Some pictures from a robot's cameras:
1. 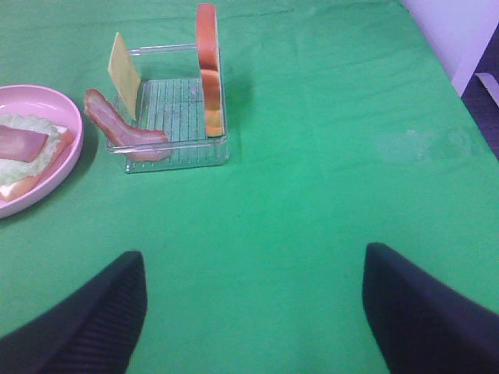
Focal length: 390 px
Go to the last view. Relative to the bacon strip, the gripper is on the right.
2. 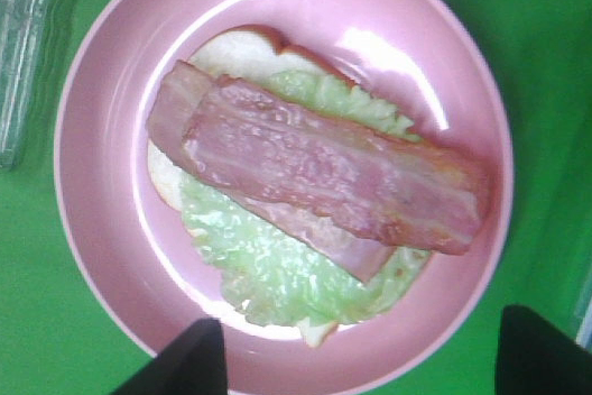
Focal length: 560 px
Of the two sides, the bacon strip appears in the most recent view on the right.
